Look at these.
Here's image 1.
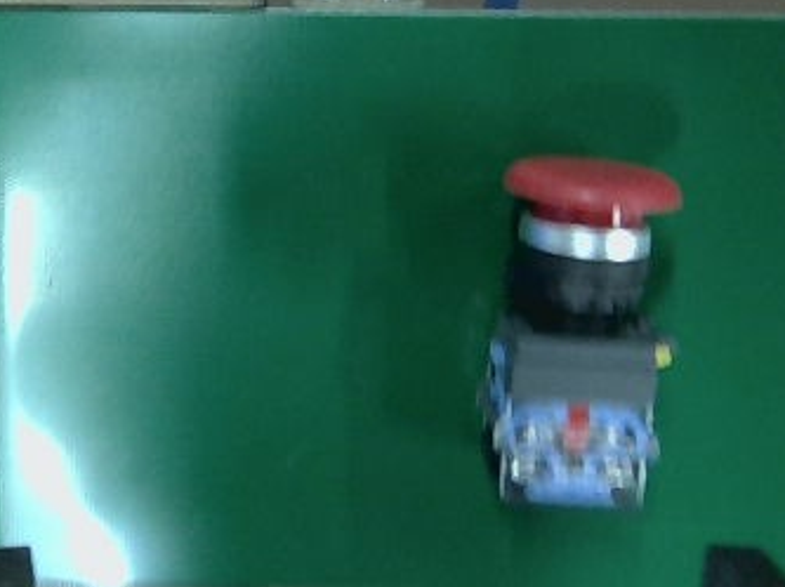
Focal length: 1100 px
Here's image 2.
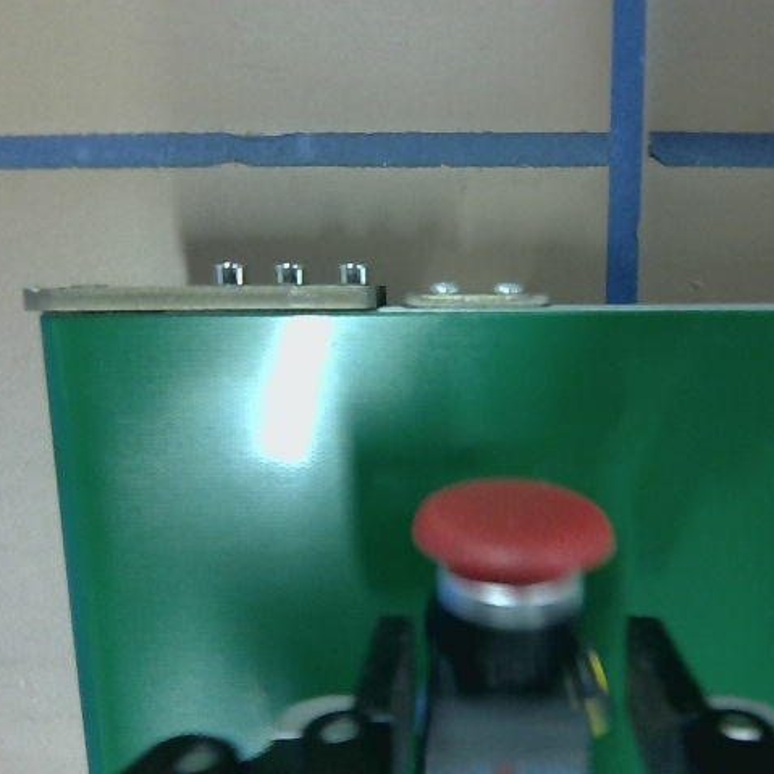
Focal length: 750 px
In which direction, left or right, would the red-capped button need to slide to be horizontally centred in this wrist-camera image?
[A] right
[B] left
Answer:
B
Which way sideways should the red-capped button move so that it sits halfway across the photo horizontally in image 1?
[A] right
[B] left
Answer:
B
